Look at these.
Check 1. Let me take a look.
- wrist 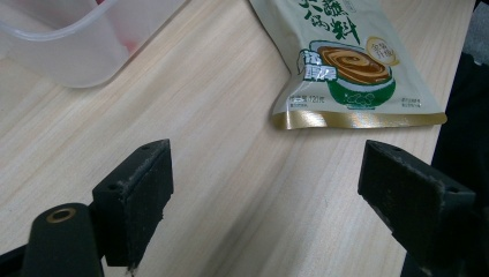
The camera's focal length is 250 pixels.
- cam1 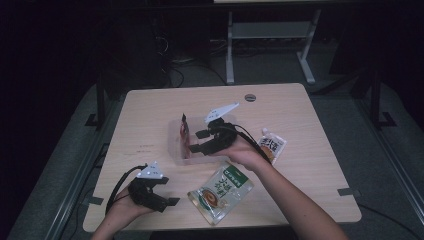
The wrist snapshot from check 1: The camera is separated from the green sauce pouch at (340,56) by 17 cm.
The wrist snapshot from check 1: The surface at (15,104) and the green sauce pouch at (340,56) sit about 20 cm from each other.
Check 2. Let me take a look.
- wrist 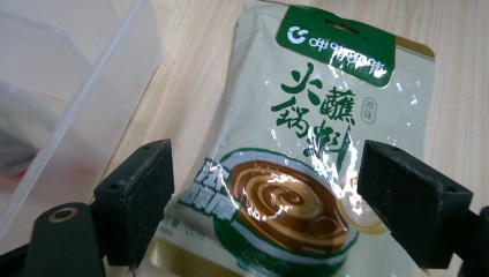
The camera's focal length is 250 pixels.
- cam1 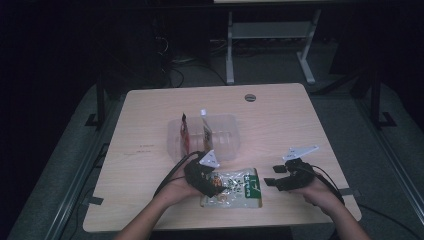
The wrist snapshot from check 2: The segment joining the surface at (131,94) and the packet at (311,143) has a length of 10 cm.
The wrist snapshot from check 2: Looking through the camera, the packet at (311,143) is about 13 cm away.
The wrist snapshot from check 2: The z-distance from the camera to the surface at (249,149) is 12 cm.
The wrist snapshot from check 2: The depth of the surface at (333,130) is 14 cm.
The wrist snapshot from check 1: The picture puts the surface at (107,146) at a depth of 14 cm.
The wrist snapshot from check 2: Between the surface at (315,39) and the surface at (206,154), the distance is 10 cm.
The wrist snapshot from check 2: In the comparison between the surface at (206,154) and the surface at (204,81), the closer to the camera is the surface at (206,154).
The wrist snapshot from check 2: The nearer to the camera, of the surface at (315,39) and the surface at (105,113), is the surface at (105,113).
